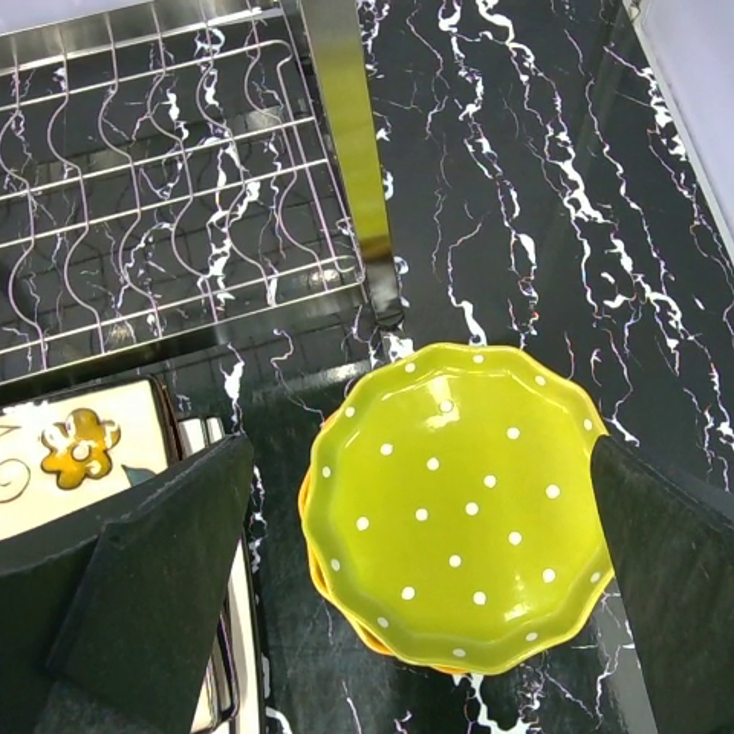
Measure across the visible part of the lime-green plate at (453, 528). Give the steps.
Physical span ~ 19.2 cm
Edge pixels: (457, 346), (457, 667)
Span in the image = 667 - 346 = 321 px
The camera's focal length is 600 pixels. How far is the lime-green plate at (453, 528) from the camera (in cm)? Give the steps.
Depth = focal length * physical span / span in the image = 600 * 19.2 / 321 = 35.9 cm
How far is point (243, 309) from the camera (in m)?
0.449
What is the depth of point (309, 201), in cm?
47.8
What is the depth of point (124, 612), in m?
0.088
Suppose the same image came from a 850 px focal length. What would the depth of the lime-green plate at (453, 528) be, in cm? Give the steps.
Depth = focal length * physical span / span in the image = 850 * 19.2 / 321 = 50.8 cm
